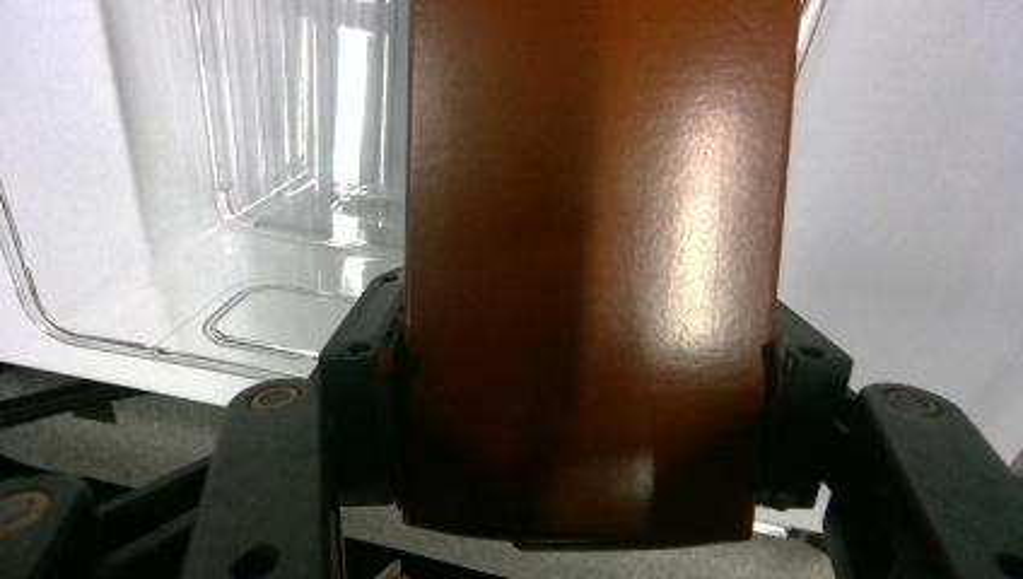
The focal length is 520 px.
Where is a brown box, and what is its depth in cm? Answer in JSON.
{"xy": [597, 254], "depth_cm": 7.5}
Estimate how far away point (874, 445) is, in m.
0.064
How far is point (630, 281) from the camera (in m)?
0.075
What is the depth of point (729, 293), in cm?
7.5
